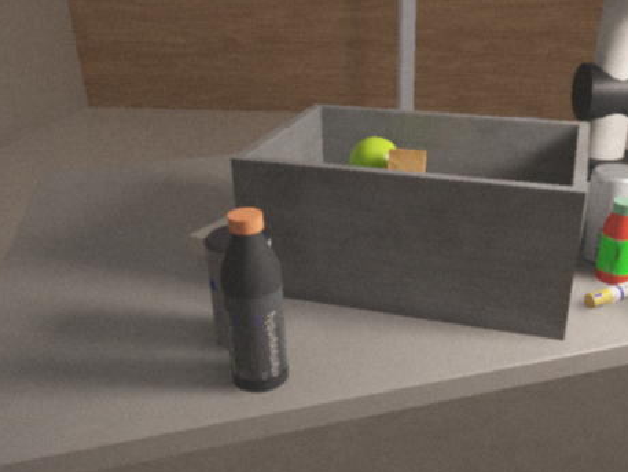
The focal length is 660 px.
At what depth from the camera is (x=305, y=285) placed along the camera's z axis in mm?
782

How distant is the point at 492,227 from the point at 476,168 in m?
0.254

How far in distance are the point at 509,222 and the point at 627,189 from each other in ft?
0.744

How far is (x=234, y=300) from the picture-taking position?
0.598m

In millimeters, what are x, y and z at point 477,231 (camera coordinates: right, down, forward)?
(169, -4, 673)

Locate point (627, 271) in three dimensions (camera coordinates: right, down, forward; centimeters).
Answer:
(38.3, 4.3, 77.8)

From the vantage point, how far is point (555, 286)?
0.665 metres

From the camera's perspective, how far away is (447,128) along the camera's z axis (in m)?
0.895

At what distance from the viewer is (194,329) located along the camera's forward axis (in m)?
0.746

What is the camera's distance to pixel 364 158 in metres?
0.842

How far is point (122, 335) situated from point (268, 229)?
19.7 cm

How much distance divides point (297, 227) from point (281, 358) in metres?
0.174

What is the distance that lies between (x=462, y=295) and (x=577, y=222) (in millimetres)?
148

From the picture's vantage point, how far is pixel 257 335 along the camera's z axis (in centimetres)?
60.9

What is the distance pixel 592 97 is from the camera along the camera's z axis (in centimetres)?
105.5

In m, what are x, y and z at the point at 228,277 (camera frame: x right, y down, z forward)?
(-0.075, 0.037, 0.592)

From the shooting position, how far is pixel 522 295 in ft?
2.240
